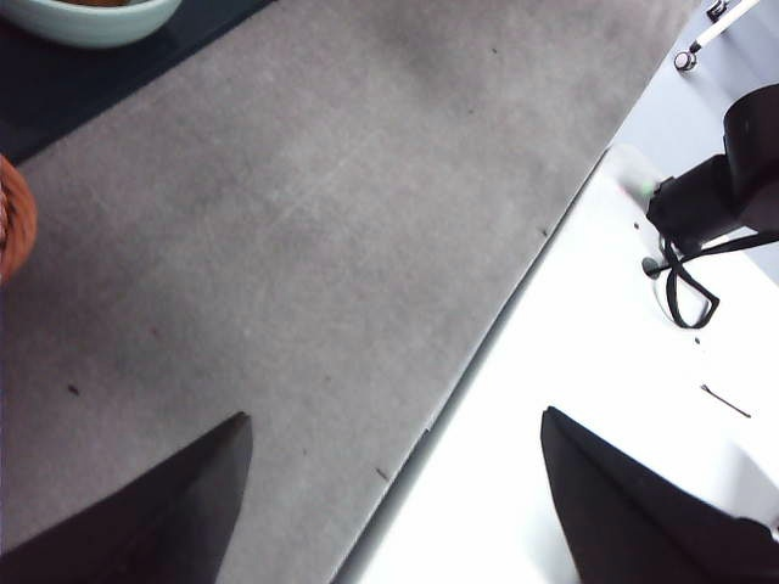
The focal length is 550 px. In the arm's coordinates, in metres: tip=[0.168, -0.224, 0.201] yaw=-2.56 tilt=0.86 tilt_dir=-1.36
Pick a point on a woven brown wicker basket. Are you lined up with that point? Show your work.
Woven brown wicker basket: pixel (17, 203)
Where the gripper would land if lowered straight down: (262, 492)
Gap right in the picture ~ -0.113 m
Gap up in the picture ~ 0.095 m
Picture right, in the arm's axes = (cos(yaw), sin(yaw)) = (cos(-2.56), sin(-2.56)) = (-0.836, -0.549)
Picture up, in the arm's axes = (-sin(yaw), cos(yaw)) = (0.549, -0.836)
Move = gap right * picture right + gap up * picture up = -0.113 * (-0.836, -0.549) + 0.095 * (0.549, -0.836) = (0.147, -0.017) m
Target = tip + move = (0.168, -0.224) + (0.147, -0.017) = (0.315, -0.241) m
Distance to move = sqrt(0.147**2 + (-0.017)**2) = 0.148 m
Lined up (within 0.02 m)? 0.148 >= 0.02, so no
